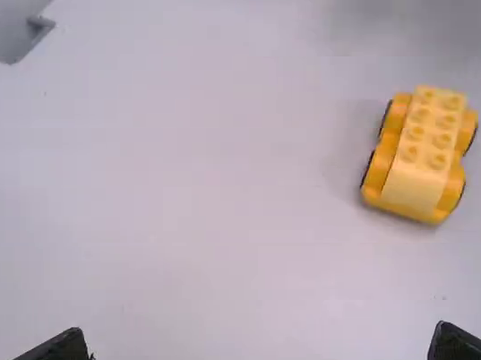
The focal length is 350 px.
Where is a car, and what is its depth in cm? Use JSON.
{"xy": [418, 151], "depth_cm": 21.2}
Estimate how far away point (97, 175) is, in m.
0.268
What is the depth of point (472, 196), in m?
0.238
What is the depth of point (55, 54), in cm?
33.6
